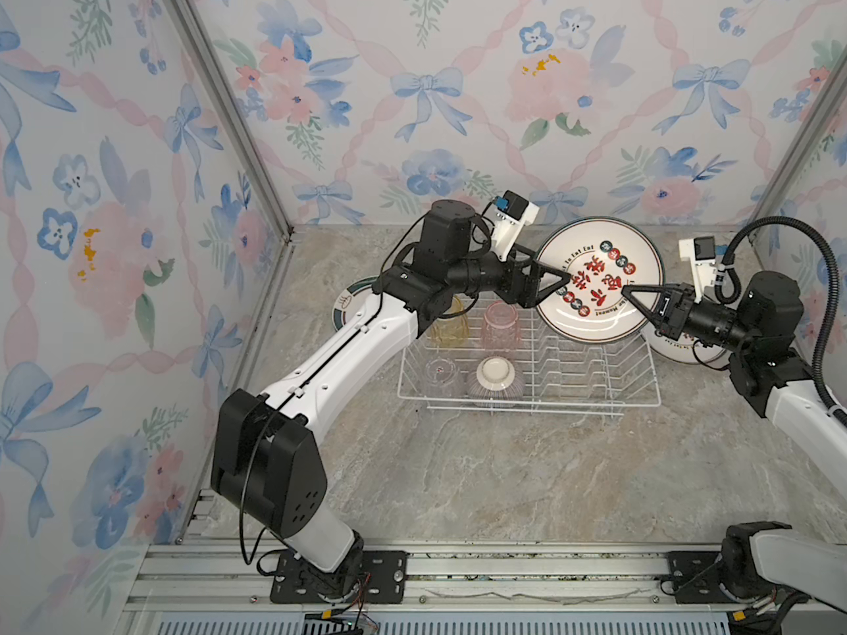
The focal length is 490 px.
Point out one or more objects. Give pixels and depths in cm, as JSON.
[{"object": "clear glass cup", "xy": [439, 370], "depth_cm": 86.1}, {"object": "striped ceramic bowl", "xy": [495, 374], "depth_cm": 89.3}]
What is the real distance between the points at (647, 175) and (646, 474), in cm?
66.1
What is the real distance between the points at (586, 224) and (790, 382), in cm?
32.4
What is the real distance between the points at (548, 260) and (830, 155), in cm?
69.3
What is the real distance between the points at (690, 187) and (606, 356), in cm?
48.9
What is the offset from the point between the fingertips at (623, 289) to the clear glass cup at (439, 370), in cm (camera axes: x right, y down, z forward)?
-29.3, 14.4, 10.8
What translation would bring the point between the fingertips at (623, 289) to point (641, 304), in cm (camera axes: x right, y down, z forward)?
2.4, 2.1, -1.5
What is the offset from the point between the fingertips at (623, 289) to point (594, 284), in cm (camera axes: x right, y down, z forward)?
-4.5, -0.8, -0.3
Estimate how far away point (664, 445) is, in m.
0.893
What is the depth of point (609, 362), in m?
0.982
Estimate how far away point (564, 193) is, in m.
1.195
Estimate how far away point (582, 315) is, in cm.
76.7
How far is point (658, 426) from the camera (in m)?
0.915
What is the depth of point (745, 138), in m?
1.068
